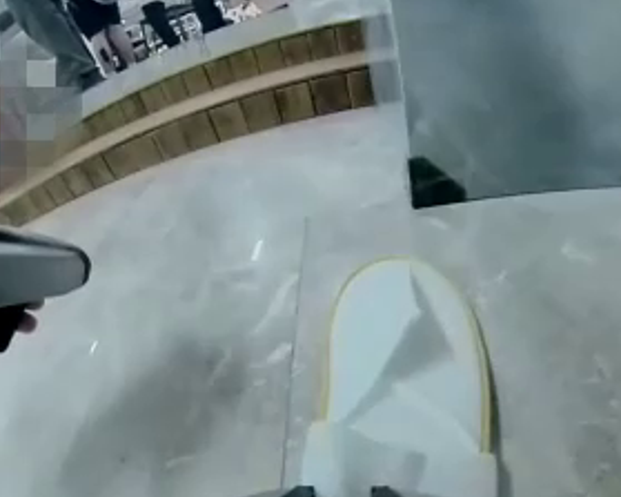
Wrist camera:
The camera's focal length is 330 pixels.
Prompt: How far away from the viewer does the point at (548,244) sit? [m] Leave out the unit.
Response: 0.277

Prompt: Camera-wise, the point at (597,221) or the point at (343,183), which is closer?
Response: point at (597,221)

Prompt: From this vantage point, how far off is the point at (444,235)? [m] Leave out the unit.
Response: 0.325

